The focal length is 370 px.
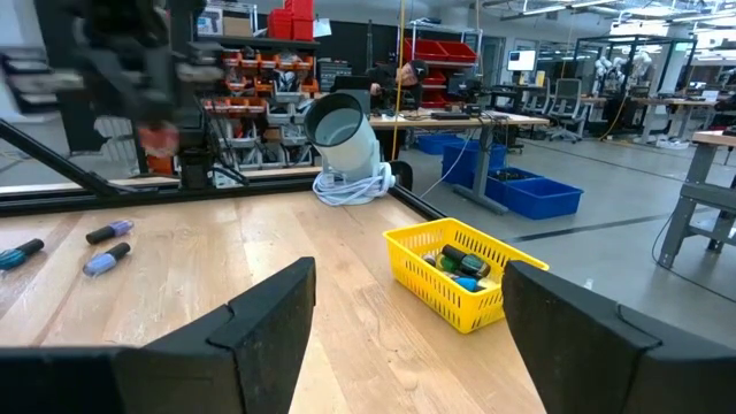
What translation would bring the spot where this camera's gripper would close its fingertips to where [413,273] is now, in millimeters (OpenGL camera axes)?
(37, -51, -295)

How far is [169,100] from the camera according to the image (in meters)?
0.347

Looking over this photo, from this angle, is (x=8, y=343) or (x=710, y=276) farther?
(x=710, y=276)

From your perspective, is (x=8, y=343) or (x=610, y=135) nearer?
(x=8, y=343)

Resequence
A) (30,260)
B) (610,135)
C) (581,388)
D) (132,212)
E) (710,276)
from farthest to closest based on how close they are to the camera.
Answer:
1. (610,135)
2. (710,276)
3. (132,212)
4. (30,260)
5. (581,388)

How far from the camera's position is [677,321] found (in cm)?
170.0

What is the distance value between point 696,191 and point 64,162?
2676 millimetres

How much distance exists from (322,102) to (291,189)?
0.604ft

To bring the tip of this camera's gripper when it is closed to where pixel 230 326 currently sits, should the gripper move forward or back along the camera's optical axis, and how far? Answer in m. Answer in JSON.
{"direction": "back", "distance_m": 0.044}

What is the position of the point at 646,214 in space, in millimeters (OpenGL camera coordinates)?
(2220, -46, -2962)

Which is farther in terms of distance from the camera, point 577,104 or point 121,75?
point 577,104

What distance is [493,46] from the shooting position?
492.7 centimetres

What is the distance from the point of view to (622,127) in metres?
5.134

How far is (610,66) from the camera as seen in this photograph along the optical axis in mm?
4879

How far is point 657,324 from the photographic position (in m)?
0.066

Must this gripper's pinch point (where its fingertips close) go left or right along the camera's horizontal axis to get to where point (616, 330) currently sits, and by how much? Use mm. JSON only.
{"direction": "right", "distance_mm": 32}

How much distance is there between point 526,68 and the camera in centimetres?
470.2

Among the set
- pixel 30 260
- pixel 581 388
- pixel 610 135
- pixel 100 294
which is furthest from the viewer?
pixel 610 135

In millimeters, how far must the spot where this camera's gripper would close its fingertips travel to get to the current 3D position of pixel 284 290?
40

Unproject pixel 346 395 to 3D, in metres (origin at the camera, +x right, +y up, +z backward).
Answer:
(-0.018, -0.145, -0.290)

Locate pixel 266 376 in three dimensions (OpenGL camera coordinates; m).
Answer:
(-0.020, -0.032, -0.071)

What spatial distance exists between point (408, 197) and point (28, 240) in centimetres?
57.8

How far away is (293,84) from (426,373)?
2.096m

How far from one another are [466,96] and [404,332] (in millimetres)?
3378

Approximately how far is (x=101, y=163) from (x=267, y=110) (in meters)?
2.108

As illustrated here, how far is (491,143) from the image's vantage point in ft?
9.555

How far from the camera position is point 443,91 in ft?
13.551
